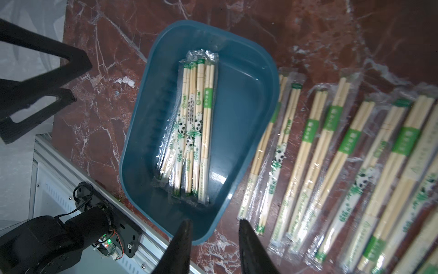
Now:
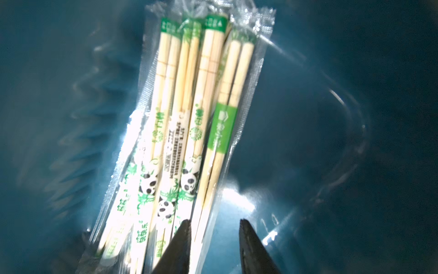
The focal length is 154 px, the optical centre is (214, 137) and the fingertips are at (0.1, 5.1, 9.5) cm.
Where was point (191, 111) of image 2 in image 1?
[195, 93]
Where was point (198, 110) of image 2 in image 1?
[198, 92]
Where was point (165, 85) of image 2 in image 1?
[186, 85]
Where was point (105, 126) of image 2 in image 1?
[166, 107]
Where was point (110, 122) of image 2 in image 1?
[167, 106]
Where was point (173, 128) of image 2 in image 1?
[189, 101]
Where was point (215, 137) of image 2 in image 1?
[205, 102]
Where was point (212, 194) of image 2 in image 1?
[207, 129]
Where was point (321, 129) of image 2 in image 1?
[248, 91]
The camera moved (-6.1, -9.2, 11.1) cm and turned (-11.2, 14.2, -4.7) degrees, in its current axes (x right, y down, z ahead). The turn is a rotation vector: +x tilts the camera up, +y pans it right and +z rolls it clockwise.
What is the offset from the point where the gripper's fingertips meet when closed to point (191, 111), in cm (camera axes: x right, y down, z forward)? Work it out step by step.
Match in image 1: (195, 93)
Lens distortion: small, but non-square pixels can throw off triangulation
Depth ≈ 8.7 cm
Right of the camera = (x − centre x) × depth ÷ focal length = (191 − 214) × 8.7 ÷ 154 = -1.3 cm
Down from the camera = (y − centre y) × depth ÷ focal length = (111 − 137) × 8.7 ÷ 154 = -1.5 cm
Offset = (right, down, depth) − fingertips = (-1.3, -1.5, 8.7) − (0.1, 5.1, 9.5) = (-1.4, -6.6, -0.8) cm
Would the fingertips close on that exact spot? no
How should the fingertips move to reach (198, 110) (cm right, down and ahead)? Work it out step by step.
Match in image 1: (198, 92)
Lens distortion: small, but non-square pixels can throw off triangulation
Depth ≈ 8.5 cm
Right of the camera = (x − centre x) × depth ÷ focal length = (198 − 214) × 8.5 ÷ 154 = -0.9 cm
Down from the camera = (y − centre y) × depth ÷ focal length = (110 − 137) × 8.5 ÷ 154 = -1.5 cm
Offset = (right, down, depth) − fingertips = (-0.9, -1.5, 8.5) − (0.1, 5.1, 9.5) = (-1.0, -6.6, -1.0) cm
Would the fingertips close on that exact spot? no
